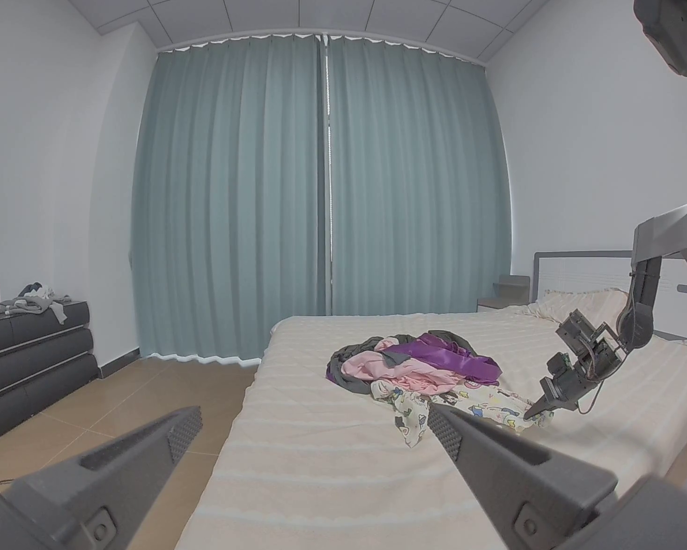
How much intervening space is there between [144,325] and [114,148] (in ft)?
4.741

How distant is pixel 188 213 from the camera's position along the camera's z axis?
1.600m

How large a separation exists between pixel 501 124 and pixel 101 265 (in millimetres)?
3616

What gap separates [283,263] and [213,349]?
89.1 centimetres

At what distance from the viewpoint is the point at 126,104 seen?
1.237 m

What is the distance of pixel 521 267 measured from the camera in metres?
1.916

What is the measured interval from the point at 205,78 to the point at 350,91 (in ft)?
4.122

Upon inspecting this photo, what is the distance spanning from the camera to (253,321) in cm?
171.5

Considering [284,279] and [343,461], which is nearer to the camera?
[343,461]

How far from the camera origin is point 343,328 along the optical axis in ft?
3.946

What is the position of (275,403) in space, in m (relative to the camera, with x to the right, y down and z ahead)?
(-0.155, 0.301, 0.504)

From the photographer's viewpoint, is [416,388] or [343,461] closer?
[343,461]

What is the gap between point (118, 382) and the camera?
1115 mm

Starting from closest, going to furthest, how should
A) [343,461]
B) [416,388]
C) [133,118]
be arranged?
[343,461] < [416,388] < [133,118]

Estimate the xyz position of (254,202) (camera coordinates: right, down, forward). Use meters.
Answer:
(-0.643, -0.543, 1.679)

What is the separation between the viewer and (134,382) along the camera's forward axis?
1.152m

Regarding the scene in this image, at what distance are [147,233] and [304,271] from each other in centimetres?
131.5

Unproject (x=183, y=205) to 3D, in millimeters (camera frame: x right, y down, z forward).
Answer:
(-1211, -554, 1590)

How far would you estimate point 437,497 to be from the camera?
245mm

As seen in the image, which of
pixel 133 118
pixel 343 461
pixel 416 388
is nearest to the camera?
pixel 343 461

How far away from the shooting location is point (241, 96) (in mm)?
1606

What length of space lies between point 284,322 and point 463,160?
196.3 centimetres
